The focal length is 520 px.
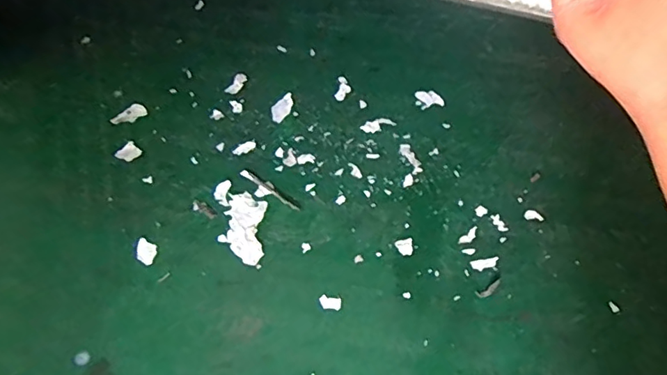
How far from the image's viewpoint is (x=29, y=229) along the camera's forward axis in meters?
0.700

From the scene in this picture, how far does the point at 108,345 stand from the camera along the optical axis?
1.988 ft

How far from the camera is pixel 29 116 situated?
79.2 centimetres

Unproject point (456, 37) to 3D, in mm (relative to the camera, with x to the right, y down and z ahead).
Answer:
(210, -255, 892)

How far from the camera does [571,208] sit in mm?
715

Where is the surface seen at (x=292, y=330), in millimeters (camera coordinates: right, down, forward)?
(-49, 168, 618)

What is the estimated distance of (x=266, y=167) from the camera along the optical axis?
0.744 meters

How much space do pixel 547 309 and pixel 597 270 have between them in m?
0.091

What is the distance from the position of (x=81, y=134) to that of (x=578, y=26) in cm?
68.8

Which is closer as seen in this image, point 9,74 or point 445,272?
point 445,272

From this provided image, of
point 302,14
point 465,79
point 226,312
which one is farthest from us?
point 302,14

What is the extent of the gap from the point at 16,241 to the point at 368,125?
0.509 meters

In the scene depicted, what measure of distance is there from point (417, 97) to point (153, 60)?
429mm

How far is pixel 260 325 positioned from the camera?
0.619 metres

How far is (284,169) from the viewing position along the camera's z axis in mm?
746

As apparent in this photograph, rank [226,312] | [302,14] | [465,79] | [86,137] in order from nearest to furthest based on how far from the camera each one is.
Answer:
[226,312] < [86,137] < [465,79] < [302,14]

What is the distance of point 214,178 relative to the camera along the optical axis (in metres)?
0.731

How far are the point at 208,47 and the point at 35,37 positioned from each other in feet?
0.934

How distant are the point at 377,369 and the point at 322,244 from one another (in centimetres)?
17.1

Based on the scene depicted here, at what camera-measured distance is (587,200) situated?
72.0cm

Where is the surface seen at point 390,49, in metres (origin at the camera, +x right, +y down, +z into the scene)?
(0.097, -0.233, 0.882)

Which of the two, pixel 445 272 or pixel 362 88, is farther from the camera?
pixel 362 88

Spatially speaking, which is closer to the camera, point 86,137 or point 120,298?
point 120,298
